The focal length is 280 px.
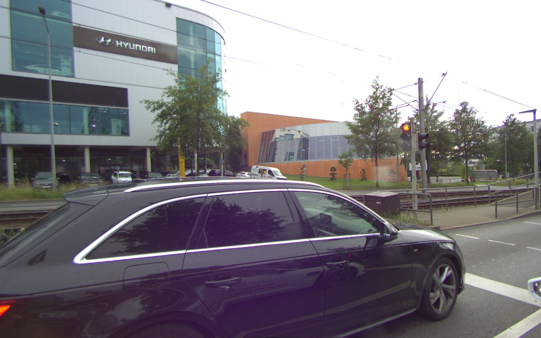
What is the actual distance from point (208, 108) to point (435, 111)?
3762cm

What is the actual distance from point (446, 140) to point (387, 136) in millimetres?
14491

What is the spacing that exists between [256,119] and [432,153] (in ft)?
122

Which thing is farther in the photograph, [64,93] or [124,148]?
[124,148]

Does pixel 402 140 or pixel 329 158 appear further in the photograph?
pixel 329 158

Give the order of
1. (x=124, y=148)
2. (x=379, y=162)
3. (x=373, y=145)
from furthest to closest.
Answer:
(x=379, y=162) > (x=124, y=148) > (x=373, y=145)

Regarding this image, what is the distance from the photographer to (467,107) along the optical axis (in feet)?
160

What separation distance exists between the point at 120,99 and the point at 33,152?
14.7m

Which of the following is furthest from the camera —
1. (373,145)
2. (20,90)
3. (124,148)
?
(124,148)

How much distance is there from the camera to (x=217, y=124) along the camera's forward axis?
83.2 ft

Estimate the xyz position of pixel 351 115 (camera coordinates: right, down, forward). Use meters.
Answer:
(11.28, -7.56, 39.59)

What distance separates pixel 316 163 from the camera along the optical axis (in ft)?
176

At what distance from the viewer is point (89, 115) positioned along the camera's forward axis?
29.1 metres

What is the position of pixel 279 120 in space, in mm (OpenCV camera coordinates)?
(1586, -12030, 68594)

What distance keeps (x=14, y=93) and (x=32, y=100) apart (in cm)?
137

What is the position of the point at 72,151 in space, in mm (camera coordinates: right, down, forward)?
(-31090, -2856, 43051)

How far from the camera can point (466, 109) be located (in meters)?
49.6

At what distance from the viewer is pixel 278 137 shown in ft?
194

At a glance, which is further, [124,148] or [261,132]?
[261,132]

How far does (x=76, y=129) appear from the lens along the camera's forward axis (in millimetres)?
28584

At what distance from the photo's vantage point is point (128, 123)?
102ft

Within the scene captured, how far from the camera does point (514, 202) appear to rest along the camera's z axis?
13.1 metres

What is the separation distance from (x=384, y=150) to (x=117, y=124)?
31829mm
